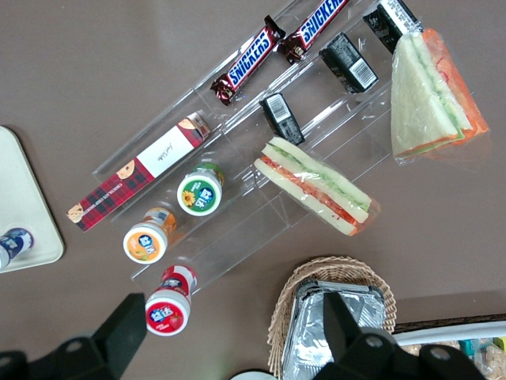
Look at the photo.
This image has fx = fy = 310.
What's the remaining forward stroke to the sandwich seen at (434,94) (millimeters)? It's 168mm.
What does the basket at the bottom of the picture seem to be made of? Woven wicker
In the gripper frame, what is the left/right and up/down move toward the sandwich seen at (434,94) (millimeters)? Move 188mm right and 130mm up to align with the sandwich seen at (434,94).
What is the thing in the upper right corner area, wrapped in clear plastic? A wrapped triangular sandwich
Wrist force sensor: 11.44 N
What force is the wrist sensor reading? The wrist force sensor reads 11.44 N.
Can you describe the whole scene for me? A clear, divided plastic tray sits on a brownish-grey surface, with chocolate bars, small black boxes, round tubs, a cookie box and sandwiches on or around it. Below it is a basket holding a shiny silver packet, and part of a white tray shows at the left. Black gripper parts reach in along the bottom edge.
